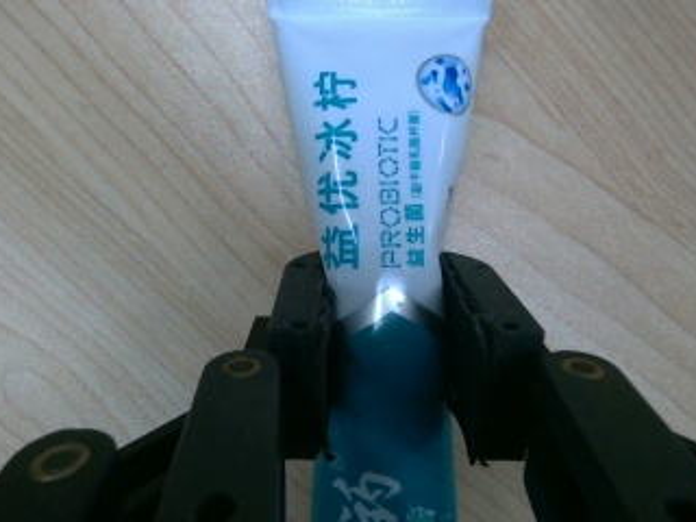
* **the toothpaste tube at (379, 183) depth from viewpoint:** 7.4 centimeters
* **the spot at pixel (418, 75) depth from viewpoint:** 7.4 centimeters
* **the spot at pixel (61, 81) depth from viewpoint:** 10.9 centimeters
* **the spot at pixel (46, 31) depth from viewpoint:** 10.8 centimeters
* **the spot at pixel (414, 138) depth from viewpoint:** 7.4 centimeters
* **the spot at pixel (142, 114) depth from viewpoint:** 10.9 centimeters
